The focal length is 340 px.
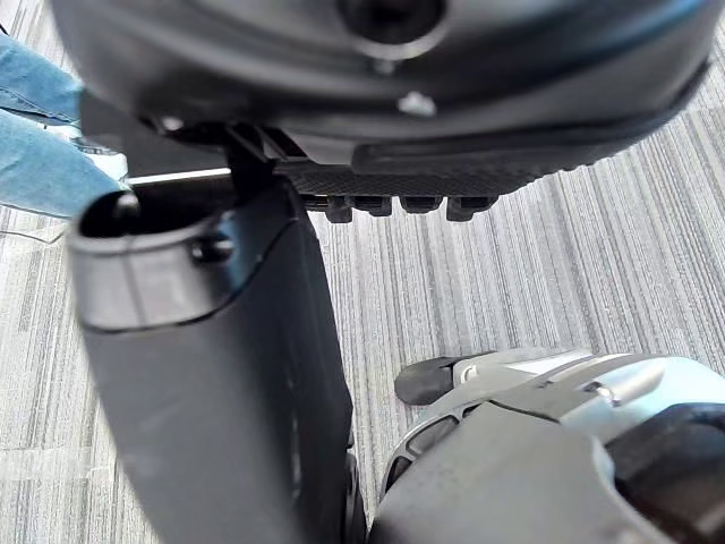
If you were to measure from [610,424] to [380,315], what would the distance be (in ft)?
1.78

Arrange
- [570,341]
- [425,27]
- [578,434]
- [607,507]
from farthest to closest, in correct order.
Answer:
[570,341] → [578,434] → [607,507] → [425,27]

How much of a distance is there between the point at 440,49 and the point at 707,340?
712 millimetres

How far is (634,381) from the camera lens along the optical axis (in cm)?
10.6

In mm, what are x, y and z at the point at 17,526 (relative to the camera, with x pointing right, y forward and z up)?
(-756, 693, -531)

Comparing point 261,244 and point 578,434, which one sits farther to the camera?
point 578,434

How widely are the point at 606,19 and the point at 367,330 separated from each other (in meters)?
0.61

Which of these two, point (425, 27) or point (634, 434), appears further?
point (634, 434)

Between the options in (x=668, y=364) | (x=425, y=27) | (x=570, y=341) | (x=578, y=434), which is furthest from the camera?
(x=570, y=341)

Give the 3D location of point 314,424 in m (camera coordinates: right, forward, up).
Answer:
(-0.010, 0.064, -0.027)

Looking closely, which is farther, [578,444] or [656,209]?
[656,209]

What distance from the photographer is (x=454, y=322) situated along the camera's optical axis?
600 mm

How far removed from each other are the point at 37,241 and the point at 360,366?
870 millimetres

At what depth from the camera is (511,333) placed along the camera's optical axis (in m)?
0.58

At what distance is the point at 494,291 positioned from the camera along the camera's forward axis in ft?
1.96

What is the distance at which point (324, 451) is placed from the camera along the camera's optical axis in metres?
0.07

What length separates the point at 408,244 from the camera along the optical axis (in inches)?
25.48

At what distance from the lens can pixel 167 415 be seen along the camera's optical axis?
48 mm

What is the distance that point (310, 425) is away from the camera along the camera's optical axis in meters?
0.06

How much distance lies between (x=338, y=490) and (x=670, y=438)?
7.6cm

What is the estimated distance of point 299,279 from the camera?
6.3cm

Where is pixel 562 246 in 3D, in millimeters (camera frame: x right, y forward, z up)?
(330, 590, 54)

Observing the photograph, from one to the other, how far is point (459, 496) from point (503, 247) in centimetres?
57.8
